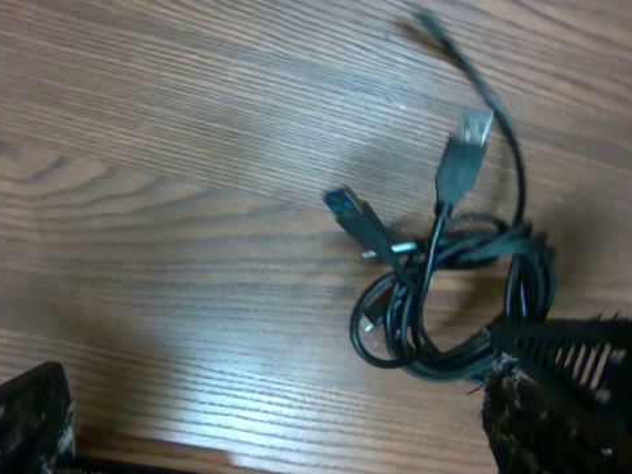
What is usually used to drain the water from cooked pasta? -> A colander
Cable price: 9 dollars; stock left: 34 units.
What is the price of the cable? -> 9 dollars
Work out how far the point seen at (x=453, y=303) is from the camera's viewpoint. -> approx. 311 mm
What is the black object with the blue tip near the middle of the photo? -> It is a USB plug on the end of a cable.
What's the distance between the silvery flat plug seen at (x=468, y=138) and point (x=623, y=92)? -> approx. 112 mm
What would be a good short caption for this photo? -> Coiled black USB cables on wood
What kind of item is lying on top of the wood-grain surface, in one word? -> Cables
